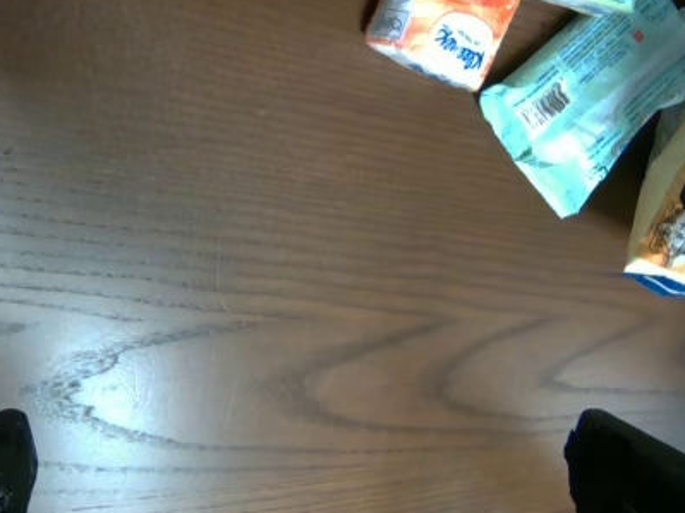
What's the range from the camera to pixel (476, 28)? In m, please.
approx. 0.231 m
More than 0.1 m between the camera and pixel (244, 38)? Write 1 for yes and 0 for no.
1
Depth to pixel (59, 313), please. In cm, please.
approx. 22.4 cm
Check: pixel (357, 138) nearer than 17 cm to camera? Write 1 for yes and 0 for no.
0
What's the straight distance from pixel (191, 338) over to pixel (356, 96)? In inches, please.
approx. 5.3 in
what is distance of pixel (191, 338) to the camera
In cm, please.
approx. 25.6 cm
